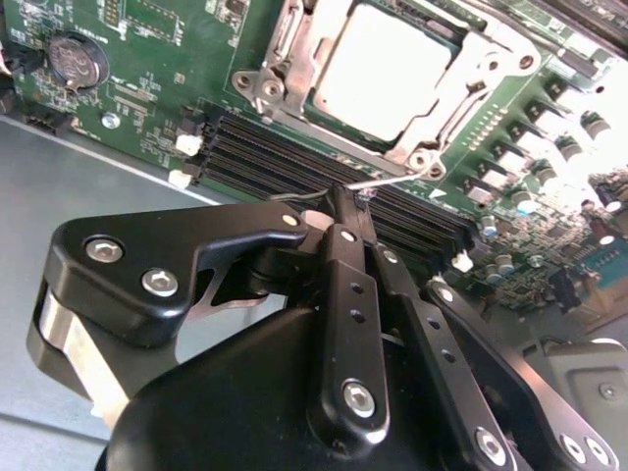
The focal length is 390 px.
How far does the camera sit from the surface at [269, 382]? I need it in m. Roughly 0.07 m.
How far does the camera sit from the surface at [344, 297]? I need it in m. Roughly 0.09 m.
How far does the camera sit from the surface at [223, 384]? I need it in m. Roughly 0.06 m.
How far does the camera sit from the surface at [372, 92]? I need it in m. Roughly 0.15 m.
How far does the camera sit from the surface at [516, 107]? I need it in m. Roughly 0.16 m.
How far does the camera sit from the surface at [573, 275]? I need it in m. Roughly 0.21 m.
